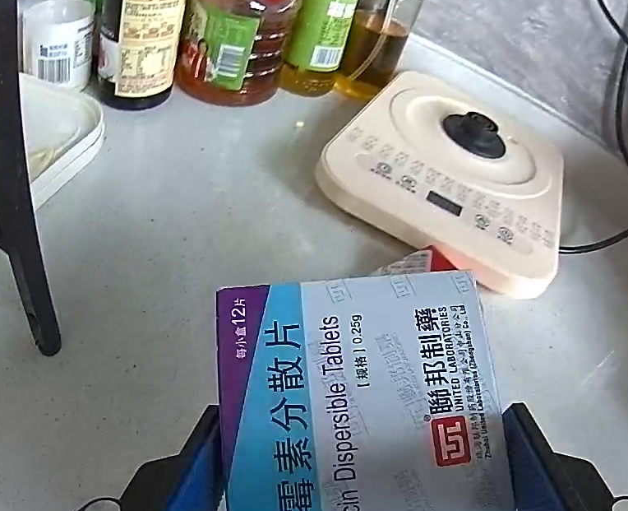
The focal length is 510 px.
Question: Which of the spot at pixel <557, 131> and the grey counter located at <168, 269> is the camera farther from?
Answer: spot at pixel <557, 131>

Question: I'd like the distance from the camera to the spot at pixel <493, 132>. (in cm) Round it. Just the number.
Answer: 38

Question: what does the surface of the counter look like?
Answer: it's a pale grey with small dark specks scattered over it.

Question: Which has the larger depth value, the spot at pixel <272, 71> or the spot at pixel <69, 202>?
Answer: spot at pixel <272, 71>

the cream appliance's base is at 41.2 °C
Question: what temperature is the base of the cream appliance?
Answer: 41.2 °C

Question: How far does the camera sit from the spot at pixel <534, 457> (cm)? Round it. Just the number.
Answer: 8

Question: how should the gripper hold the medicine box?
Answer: hold it gently by its two opposite sides so the thin cardboard doesn't get crushed.

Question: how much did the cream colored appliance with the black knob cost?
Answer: can't tell from the photo

